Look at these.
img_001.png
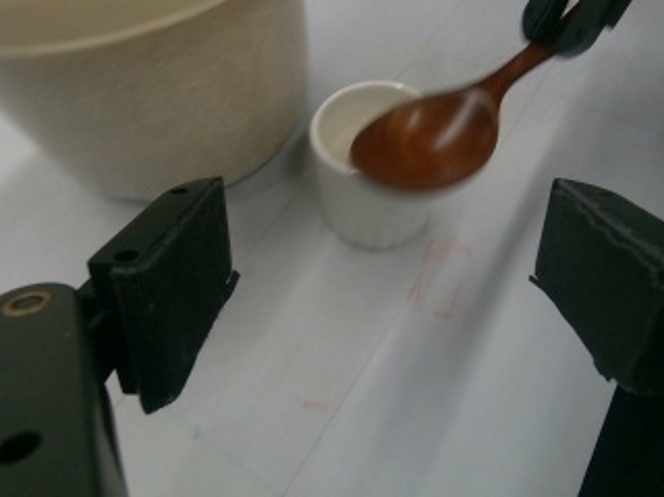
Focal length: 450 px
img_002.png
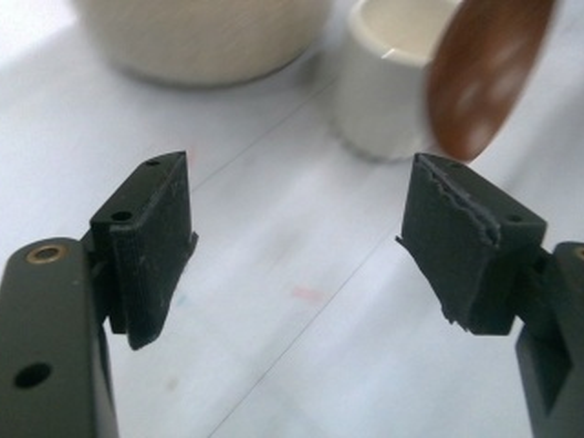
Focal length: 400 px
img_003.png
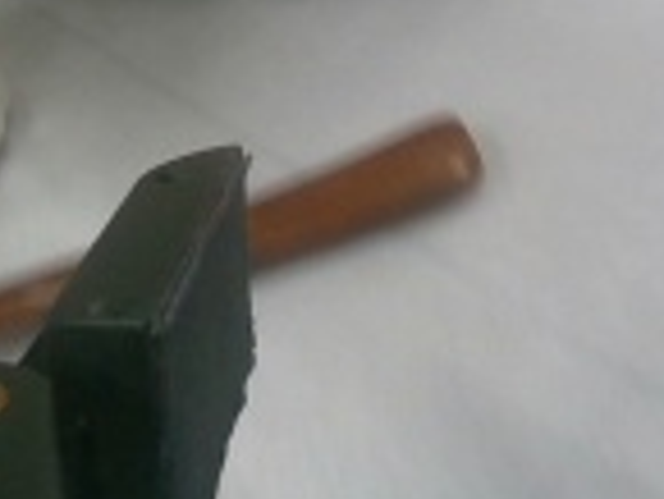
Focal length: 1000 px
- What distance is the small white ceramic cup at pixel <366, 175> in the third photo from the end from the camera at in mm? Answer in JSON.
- {"answer_mm": 188}
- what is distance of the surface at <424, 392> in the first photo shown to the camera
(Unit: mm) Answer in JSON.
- {"answer_mm": 216}
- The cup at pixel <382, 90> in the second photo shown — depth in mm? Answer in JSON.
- {"answer_mm": 184}
